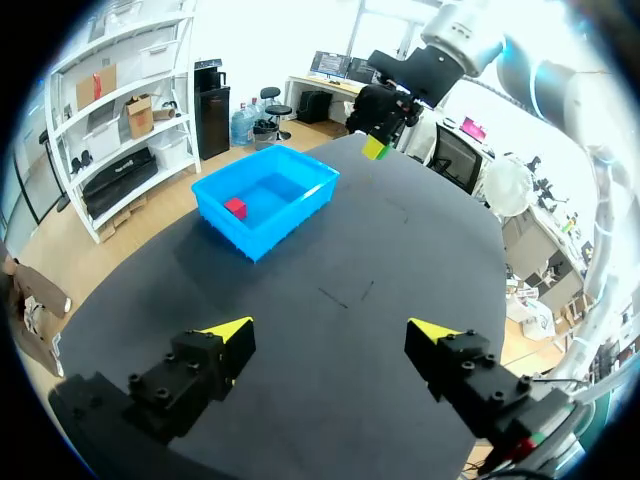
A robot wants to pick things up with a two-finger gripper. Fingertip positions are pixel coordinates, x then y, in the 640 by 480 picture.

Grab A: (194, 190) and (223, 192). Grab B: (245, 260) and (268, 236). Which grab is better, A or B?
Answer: A

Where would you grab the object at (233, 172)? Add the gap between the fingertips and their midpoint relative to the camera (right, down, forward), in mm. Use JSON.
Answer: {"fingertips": [[215, 238], [240, 218]], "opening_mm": 53, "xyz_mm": [-151, -25, 288]}

